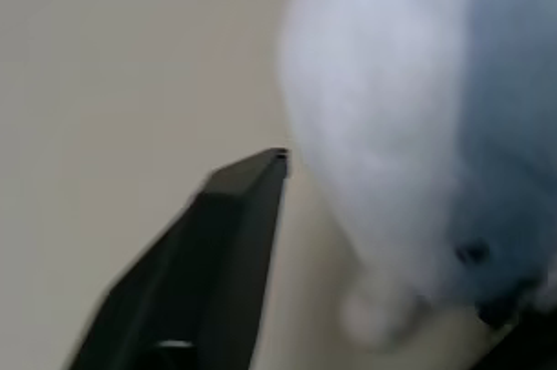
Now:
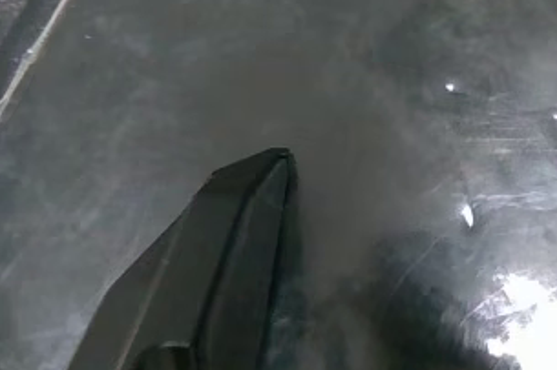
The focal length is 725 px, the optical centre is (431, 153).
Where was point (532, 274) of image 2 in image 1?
out of view
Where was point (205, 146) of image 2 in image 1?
out of view
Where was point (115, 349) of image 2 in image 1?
on the gripper
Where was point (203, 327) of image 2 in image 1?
on the gripper
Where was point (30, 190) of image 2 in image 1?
out of view
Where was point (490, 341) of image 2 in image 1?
out of view
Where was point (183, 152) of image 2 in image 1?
out of view
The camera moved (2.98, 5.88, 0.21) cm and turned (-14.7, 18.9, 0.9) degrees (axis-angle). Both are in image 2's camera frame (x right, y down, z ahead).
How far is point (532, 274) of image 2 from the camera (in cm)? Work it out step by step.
Match in image 1: out of view, so can't triangulate
Estimated depth ≈ 12.0 cm
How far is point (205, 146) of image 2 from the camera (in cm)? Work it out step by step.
Match in image 1: out of view, so can't triangulate
Estimated depth ≈ 12.3 cm
